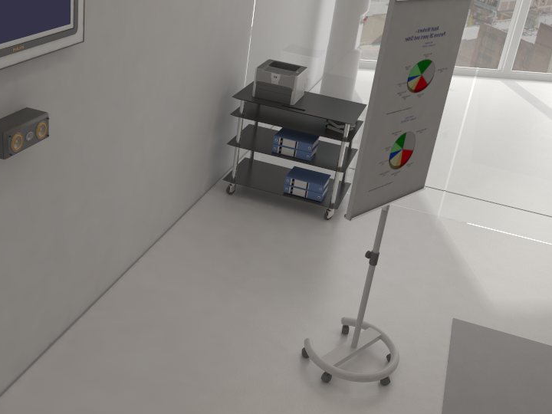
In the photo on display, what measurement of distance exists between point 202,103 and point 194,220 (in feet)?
2.93

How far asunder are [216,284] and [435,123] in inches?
71.3

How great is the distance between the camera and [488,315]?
460 cm

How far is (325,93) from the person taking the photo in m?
5.73

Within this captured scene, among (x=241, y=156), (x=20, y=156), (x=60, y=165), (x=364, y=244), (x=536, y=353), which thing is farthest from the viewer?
(x=241, y=156)

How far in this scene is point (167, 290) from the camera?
4.33 m

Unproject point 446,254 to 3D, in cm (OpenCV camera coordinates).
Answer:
(131, 37, 527)

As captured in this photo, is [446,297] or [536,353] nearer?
[536,353]

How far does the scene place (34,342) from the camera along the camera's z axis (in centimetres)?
354

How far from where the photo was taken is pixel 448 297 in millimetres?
4729

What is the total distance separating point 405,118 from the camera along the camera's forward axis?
3.27 metres

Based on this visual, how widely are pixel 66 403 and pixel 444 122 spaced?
11.9 feet

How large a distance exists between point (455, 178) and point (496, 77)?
0.90m

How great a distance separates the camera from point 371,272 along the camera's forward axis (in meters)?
3.68

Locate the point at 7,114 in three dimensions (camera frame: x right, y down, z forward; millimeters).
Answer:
(-1131, -389, 2823)

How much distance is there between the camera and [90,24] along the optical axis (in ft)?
10.7

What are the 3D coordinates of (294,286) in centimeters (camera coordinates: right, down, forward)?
(13, 53, 459)

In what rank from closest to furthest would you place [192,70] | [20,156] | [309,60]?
[20,156] < [192,70] < [309,60]

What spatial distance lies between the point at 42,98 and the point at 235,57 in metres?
2.69

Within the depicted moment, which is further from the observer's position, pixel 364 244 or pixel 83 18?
pixel 364 244

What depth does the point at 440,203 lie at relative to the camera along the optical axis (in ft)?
19.1

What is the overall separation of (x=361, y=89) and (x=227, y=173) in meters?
1.40

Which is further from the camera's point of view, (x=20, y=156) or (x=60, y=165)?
(x=60, y=165)
